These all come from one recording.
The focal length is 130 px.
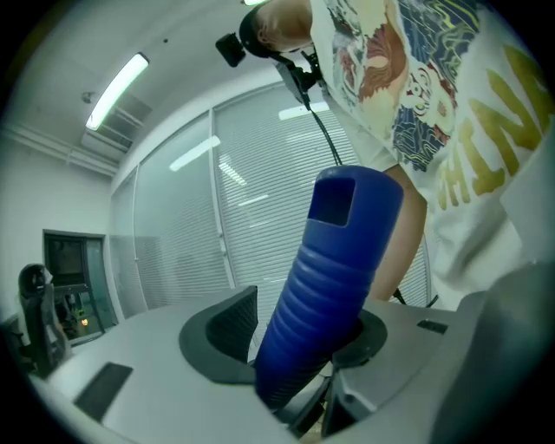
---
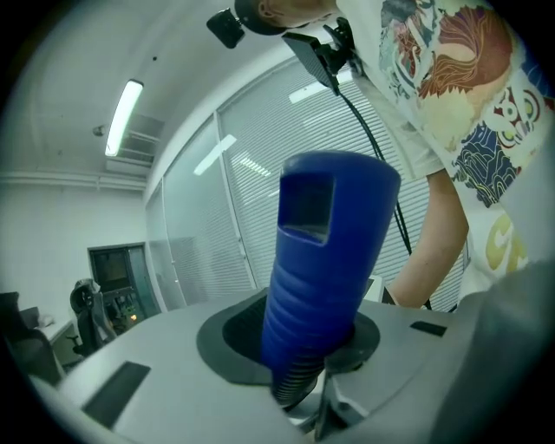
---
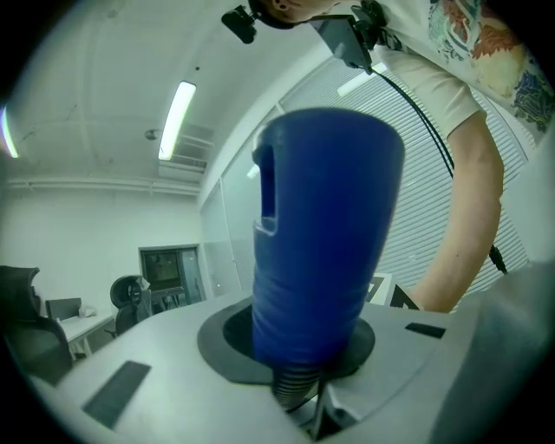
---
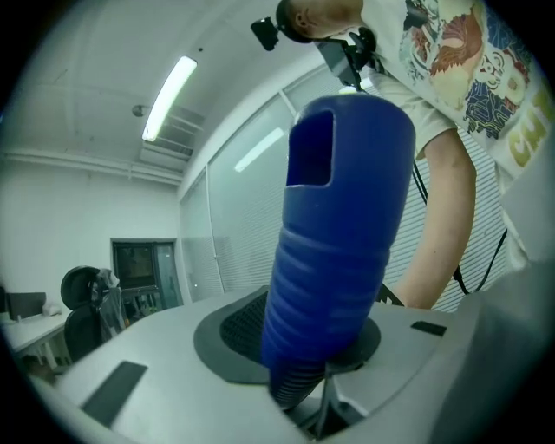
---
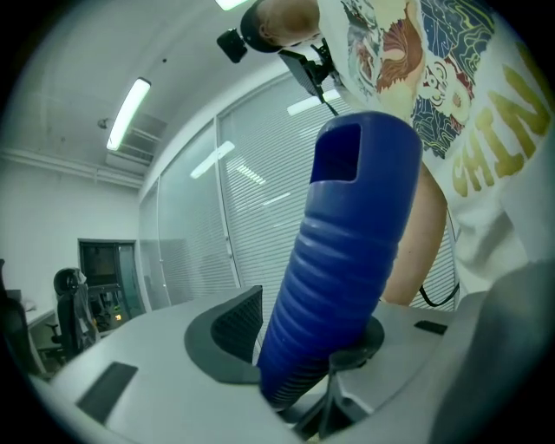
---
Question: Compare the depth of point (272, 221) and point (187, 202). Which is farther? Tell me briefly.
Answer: Point (187, 202), I'd say.

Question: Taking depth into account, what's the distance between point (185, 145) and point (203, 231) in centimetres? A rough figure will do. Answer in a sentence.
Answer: I get 124 centimetres.

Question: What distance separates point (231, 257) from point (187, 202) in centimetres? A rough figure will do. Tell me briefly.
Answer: Just about 80 centimetres.

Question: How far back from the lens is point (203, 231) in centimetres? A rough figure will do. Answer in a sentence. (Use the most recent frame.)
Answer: It's roughly 101 centimetres from the lens.

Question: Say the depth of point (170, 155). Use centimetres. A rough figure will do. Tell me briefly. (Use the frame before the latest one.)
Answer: Estimated at 199 centimetres.

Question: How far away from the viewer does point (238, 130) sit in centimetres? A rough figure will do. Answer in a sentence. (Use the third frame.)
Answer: Its depth is about 164 centimetres.

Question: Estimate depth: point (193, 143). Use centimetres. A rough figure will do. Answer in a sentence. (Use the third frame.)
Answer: It's about 214 centimetres away.

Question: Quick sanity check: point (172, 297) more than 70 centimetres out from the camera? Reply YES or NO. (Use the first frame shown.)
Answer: YES

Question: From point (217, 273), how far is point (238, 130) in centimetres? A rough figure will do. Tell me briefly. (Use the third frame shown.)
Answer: 232 centimetres or so.

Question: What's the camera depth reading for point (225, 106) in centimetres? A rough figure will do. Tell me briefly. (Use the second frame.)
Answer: Depth: 101 centimetres.

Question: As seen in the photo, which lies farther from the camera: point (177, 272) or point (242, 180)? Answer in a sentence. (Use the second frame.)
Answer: Point (177, 272), it's more distant.

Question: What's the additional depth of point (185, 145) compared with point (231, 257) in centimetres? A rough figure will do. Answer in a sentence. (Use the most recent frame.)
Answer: It's 45 centimetres deeper.

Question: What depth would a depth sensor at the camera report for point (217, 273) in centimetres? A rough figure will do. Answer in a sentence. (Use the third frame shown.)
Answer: Its depth is about 206 centimetres.

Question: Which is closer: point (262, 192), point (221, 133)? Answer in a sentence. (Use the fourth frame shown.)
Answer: It's point (262, 192).

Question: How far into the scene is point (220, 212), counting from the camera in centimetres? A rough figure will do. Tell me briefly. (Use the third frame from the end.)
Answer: About 192 centimetres from the camera.

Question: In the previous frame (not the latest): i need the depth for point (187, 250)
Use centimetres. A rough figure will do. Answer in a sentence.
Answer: I'd say 197 centimetres.

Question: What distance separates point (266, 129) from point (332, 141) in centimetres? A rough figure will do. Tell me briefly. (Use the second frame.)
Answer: Somewhere around 48 centimetres.

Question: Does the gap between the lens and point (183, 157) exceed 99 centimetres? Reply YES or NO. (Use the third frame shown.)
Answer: YES

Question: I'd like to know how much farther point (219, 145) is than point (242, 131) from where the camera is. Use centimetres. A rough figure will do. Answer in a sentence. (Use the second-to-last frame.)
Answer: Point (219, 145) is farther by 26 centimetres.

